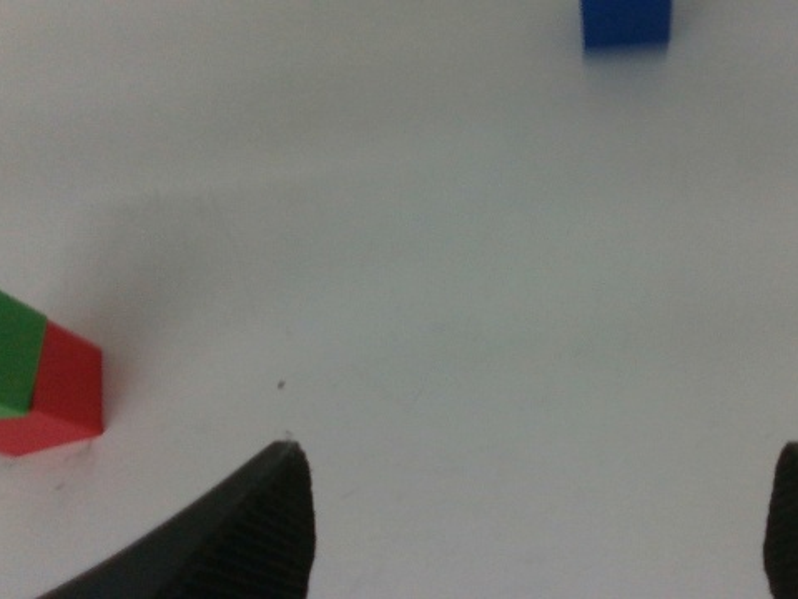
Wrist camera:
Counting only the direction the gripper points, the blue cube at (x=629, y=25) is ahead of the jaw tips by 0.364 m.
Compared with the jaws, the blue cube at (x=629, y=25) is off to the right.
In the end effector frame, the vertical misalignment between the approach axis and the blue cube at (x=629, y=25) is 0.072 m up.
